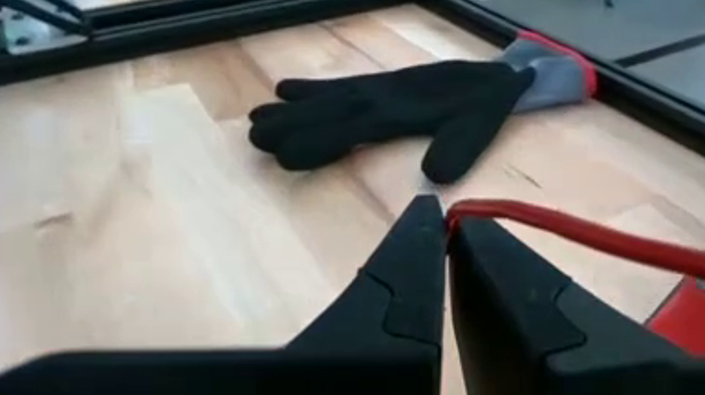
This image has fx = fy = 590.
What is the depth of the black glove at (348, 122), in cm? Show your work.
Actual size ≈ 14.7 cm
Opposite edges: (251, 122), (504, 122)
Size in pixels = 504 − 251 = 253 px
Depth = focal length × actual size ÷ size in pixels = 590 × 14.7 ÷ 253 = 34.3 cm
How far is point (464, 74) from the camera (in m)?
0.392
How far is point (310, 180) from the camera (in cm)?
31.6
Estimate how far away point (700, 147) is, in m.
0.342
